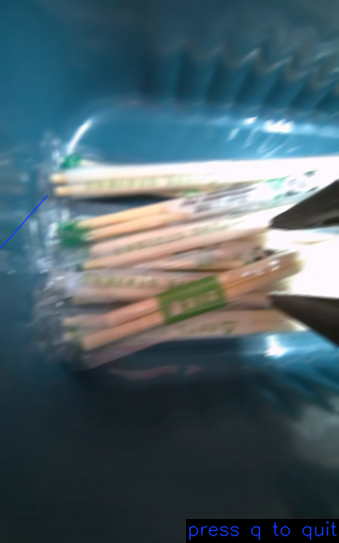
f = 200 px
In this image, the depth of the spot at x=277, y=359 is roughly 4.2in.
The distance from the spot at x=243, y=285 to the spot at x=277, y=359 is 1.8in.
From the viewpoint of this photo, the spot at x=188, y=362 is 3.8in away.
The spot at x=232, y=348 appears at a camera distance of 4.1in.
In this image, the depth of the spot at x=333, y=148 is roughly 4.9in.
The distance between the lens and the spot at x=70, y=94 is 3.3in.
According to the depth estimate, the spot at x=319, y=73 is 3.9in from the camera.
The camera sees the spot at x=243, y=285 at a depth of 3.6in.
